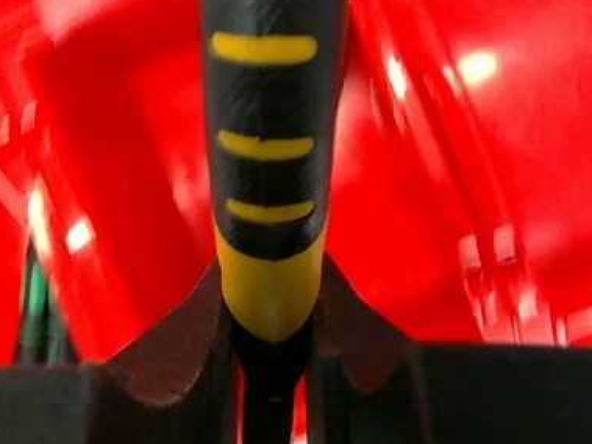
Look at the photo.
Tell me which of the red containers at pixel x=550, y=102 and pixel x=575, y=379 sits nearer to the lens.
Pixel x=575, y=379.

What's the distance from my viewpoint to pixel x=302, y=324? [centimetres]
10.1 centimetres.

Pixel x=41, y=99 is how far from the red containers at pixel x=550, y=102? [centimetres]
18.6 centimetres.

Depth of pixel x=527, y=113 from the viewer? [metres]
0.239 metres.

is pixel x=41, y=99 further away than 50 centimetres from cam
No.

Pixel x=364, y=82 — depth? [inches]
9.6 inches.

